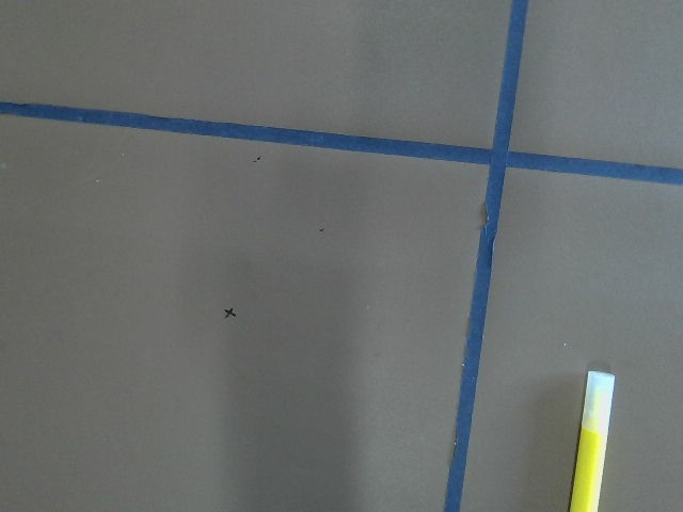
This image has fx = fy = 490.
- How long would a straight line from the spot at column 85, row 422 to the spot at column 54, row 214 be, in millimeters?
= 150
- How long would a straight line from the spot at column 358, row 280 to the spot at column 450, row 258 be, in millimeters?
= 63
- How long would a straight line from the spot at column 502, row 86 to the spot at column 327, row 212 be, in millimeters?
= 140
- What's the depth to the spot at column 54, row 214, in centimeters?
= 35
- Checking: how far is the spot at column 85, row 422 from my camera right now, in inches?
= 14
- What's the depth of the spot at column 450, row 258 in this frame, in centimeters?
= 33
